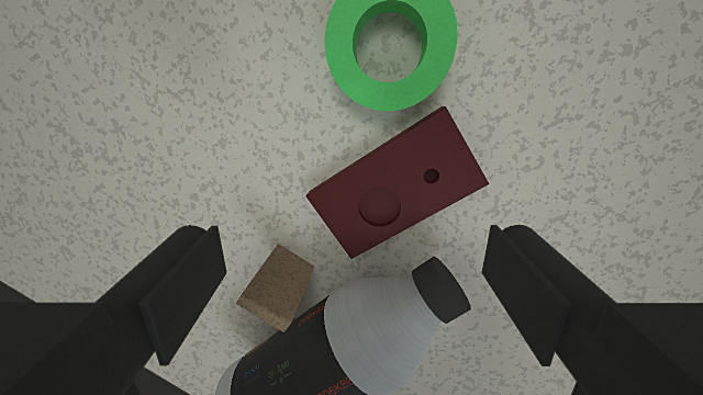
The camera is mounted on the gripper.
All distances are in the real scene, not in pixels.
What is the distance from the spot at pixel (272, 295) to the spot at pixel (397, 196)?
81mm
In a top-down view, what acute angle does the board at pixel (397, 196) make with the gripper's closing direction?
33 deg
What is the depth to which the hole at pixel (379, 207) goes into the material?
4mm
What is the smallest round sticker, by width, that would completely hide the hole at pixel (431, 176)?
8mm
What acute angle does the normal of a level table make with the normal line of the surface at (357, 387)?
3 deg
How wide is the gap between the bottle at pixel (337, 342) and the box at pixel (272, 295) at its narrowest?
10mm
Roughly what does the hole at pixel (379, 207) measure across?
23mm
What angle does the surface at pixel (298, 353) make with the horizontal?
53 deg
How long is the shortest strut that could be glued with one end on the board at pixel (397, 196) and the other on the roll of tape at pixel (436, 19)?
9mm
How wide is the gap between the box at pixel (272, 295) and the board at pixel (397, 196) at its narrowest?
26mm
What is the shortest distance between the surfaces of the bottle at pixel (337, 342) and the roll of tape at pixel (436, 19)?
74mm
